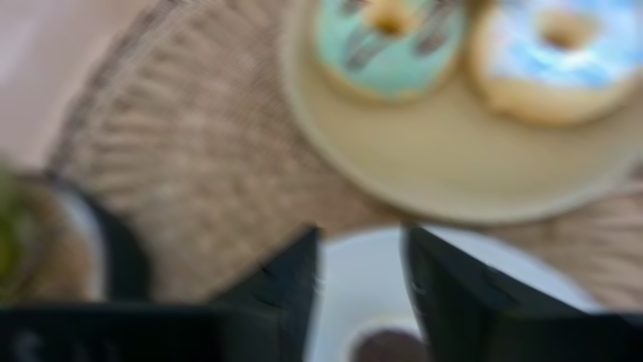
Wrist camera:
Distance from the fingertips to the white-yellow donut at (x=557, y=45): 6.1 inches.
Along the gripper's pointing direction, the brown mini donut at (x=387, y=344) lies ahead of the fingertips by 0.9 inches.
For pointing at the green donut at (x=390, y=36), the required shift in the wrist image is up.
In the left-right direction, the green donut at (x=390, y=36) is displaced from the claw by 1.0 inches to the right.
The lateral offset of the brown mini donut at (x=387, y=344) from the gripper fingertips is 0.8 inches to the right.
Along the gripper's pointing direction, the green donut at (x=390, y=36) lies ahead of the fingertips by 3.6 inches.
